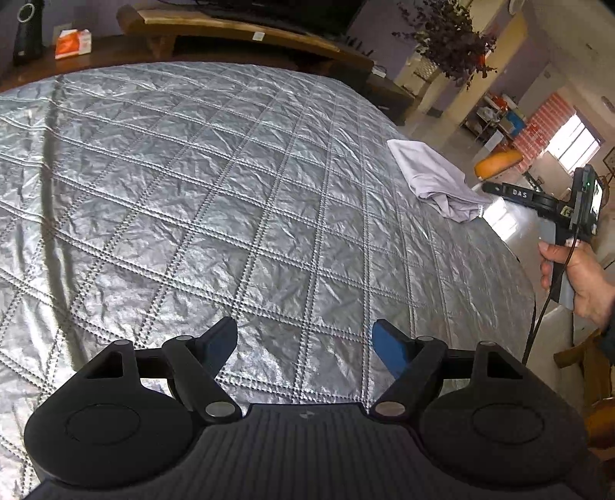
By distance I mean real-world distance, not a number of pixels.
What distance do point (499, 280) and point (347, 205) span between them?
1.044 feet

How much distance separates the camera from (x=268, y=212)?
0.220 m

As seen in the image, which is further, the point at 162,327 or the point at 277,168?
the point at 277,168

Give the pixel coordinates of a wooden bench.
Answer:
[238, 28]

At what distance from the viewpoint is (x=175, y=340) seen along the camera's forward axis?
0.303 feet

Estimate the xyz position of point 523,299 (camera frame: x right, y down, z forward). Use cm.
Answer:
(44.1, 8.0, 37.0)

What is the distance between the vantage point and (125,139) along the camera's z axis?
20.2cm

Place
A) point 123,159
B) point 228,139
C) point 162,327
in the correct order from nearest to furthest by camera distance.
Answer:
point 162,327 → point 123,159 → point 228,139

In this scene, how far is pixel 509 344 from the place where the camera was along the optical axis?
0.876 ft

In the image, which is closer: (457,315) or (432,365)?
(432,365)

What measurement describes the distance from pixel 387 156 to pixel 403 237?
18.3 cm

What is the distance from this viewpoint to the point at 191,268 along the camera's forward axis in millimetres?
163

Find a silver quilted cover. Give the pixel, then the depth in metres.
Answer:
(200, 184), 0.207 metres

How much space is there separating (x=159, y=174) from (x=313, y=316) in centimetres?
17.7

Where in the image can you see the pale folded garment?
[434,178]

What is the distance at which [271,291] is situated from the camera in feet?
0.584

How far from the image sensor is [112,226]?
151 mm

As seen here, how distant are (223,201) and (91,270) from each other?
0.120 m

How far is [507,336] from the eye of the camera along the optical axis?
275mm

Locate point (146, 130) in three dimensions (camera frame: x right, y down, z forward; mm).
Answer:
(-170, -140, 220)
